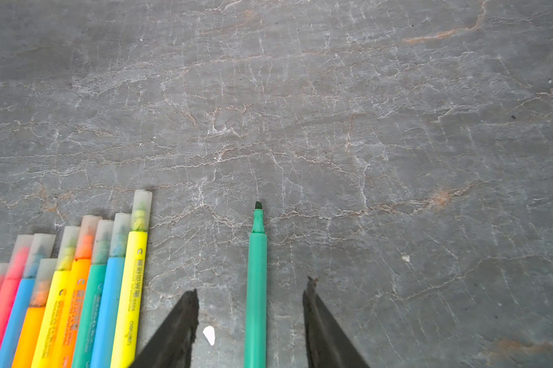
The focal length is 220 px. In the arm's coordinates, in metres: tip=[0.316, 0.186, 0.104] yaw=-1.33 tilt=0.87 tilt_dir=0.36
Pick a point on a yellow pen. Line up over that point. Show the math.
Yellow pen: at (124, 350)
Where the gripper would land: (259, 292)
Error right in the picture ~ -0.102 m
Error up in the picture ~ -0.036 m
Picture right, in the arm's axes = (cos(yaw), sin(yaw)) = (cos(-1.33), sin(-1.33)) = (0.238, -0.971)
Picture up, in the arm's axes = (-sin(yaw), cos(yaw)) = (0.971, 0.238)
Move = error right * picture right + error up * picture up = -0.102 * (0.238, -0.971) + (-0.036) * (0.971, 0.238) = (-0.059, 0.090) m
New position = tip + move = (0.316, 0.186) + (-0.059, 0.090) = (0.257, 0.276) m
Distance to move = sqrt((-0.059)**2 + 0.090**2) = 0.108 m
Already lined up (within 0.02 m)? 0.108 >= 0.02, so no
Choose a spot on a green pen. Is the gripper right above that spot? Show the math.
Green pen: at (257, 246)
Where the gripper would land: (259, 292)
Error right in the picture ~ -0.001 m
Error up in the picture ~ 0.031 m
Picture right, in the arm's axes = (cos(yaw), sin(yaw)) = (cos(-1.33), sin(-1.33)) = (0.238, -0.971)
Picture up, in the arm's axes = (-sin(yaw), cos(yaw)) = (0.971, 0.238)
Move = error right * picture right + error up * picture up = -0.001 * (0.238, -0.971) + 0.031 * (0.971, 0.238) = (0.030, 0.008) m
New position = tip + move = (0.316, 0.186) + (0.030, 0.008) = (0.346, 0.194) m
Distance to move = sqrt(0.030**2 + 0.008**2) = 0.031 m
Lined up (within 0.02 m)? 0.031 >= 0.02, so no
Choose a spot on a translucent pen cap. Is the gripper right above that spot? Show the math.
Translucent pen cap: at (141, 207)
Where the gripper would land: (259, 292)
Error right in the picture ~ -0.104 m
Error up in the picture ~ 0.066 m
Picture right, in the arm's axes = (cos(yaw), sin(yaw)) = (cos(-1.33), sin(-1.33)) = (0.238, -0.971)
Picture up, in the arm's axes = (-sin(yaw), cos(yaw)) = (0.971, 0.238)
Move = error right * picture right + error up * picture up = -0.104 * (0.238, -0.971) + 0.066 * (0.971, 0.238) = (0.039, 0.117) m
New position = tip + move = (0.316, 0.186) + (0.039, 0.117) = (0.355, 0.303) m
Distance to move = sqrt(0.039**2 + 0.117**2) = 0.123 m
Lined up (within 0.02 m)? 0.123 >= 0.02, so no
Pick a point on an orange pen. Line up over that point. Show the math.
Orange pen: at (78, 285)
Where the gripper would land: (259, 292)
Error right in the picture ~ -0.149 m
Error up in the picture ~ 0.006 m
Picture right, in the arm's axes = (cos(yaw), sin(yaw)) = (cos(-1.33), sin(-1.33)) = (0.238, -0.971)
Picture up, in the arm's axes = (-sin(yaw), cos(yaw)) = (0.971, 0.238)
Move = error right * picture right + error up * picture up = -0.149 * (0.238, -0.971) + 0.006 * (0.971, 0.238) = (-0.030, 0.146) m
New position = tip + move = (0.316, 0.186) + (-0.030, 0.146) = (0.286, 0.332) m
Distance to move = sqrt((-0.030)**2 + 0.146**2) = 0.149 m
Already lined up (within 0.02 m)? 0.149 >= 0.02, so no
